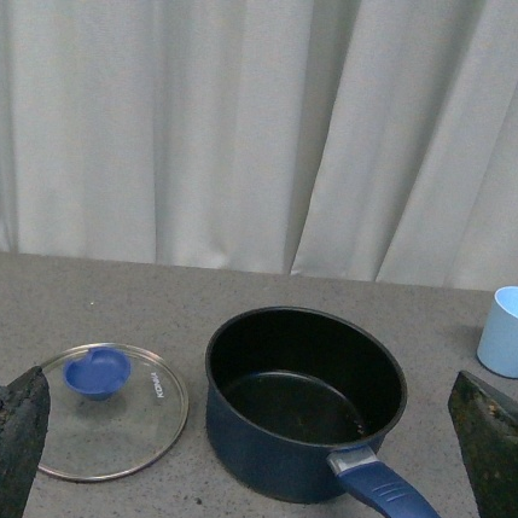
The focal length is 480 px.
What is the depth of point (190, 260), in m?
0.72
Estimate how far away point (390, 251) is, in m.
0.69
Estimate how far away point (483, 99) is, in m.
0.56
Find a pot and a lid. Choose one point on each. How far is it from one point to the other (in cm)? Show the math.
Pot: at (307, 395), depth ≈ 50.1 cm
Lid: at (124, 435), depth ≈ 44.8 cm
Difference across the image ≈ 18.3 cm
Depth difference = 50.1 - 44.8 = 5.3 cm
Distance = sqrt(difference across the image^2 + depth difference^2) = sqrt(18.3^2 + 5.3^2) = 19.1 cm
